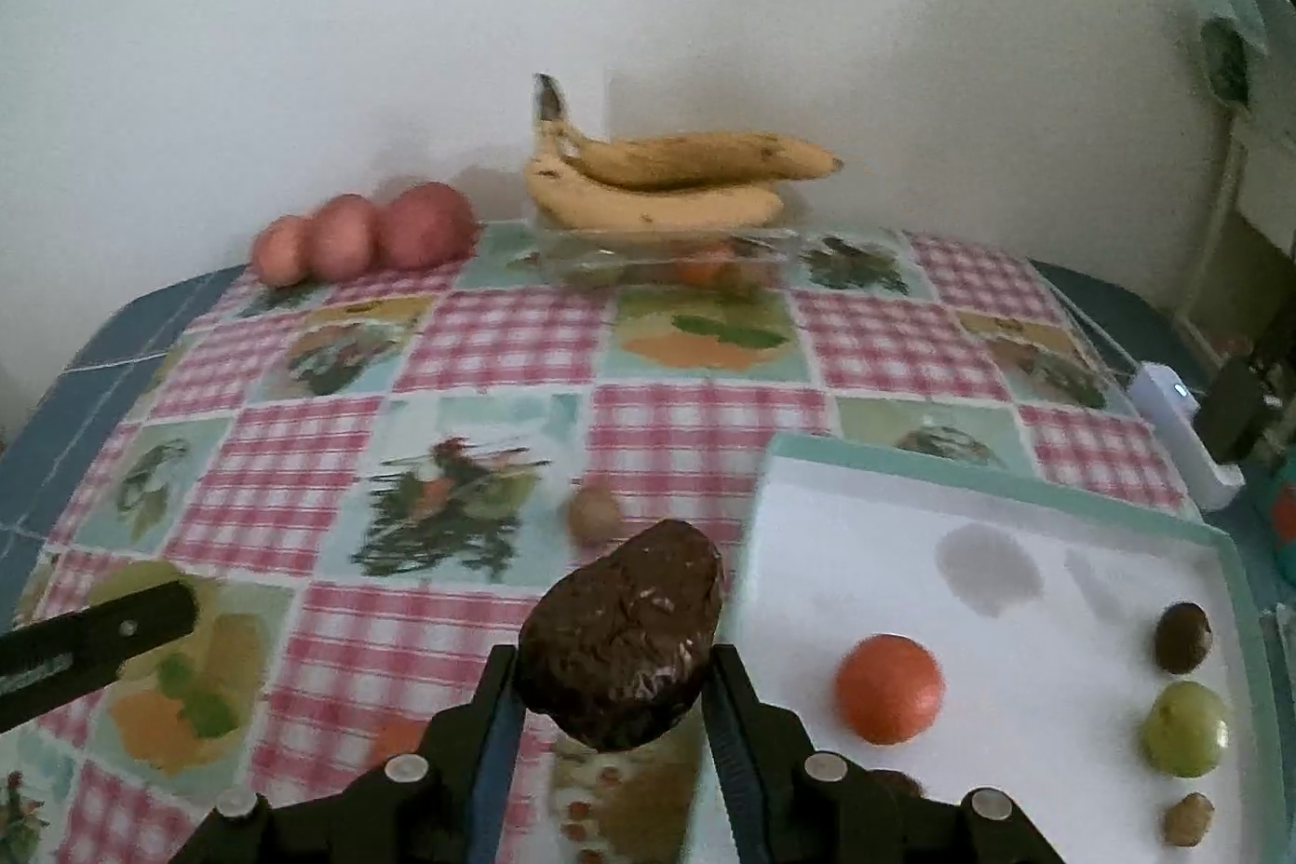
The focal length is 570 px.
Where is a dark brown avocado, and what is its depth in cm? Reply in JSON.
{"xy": [626, 642], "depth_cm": 10.4}
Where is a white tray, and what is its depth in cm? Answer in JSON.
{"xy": [1029, 527], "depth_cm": 22.6}
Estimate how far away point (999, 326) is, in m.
0.337
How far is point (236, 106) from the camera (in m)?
0.380
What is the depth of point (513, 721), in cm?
10.2
